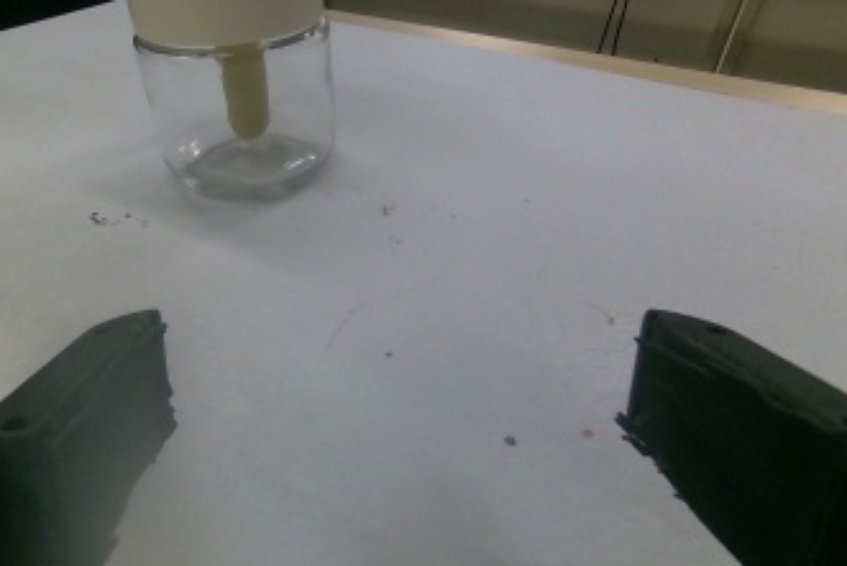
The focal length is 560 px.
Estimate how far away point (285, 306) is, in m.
0.201
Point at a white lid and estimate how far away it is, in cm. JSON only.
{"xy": [180, 19], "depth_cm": 20.4}
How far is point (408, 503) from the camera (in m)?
0.141
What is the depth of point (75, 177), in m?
0.282
